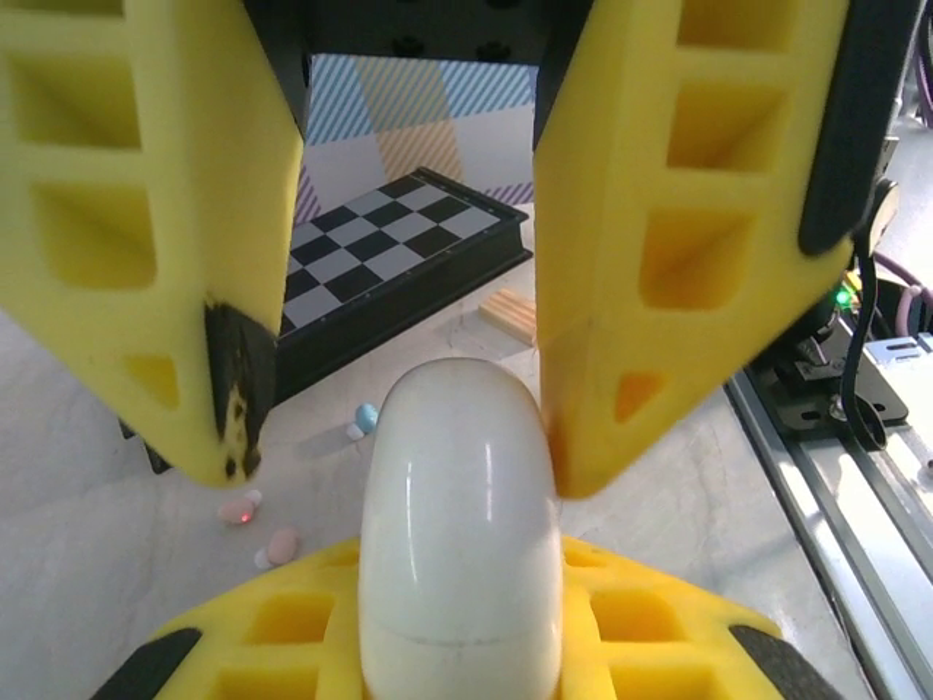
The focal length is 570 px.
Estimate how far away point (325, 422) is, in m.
0.414
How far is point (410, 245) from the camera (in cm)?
49.7
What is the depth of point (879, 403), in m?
0.333
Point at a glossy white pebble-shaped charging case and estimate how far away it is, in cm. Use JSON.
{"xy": [461, 575], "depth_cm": 5.1}
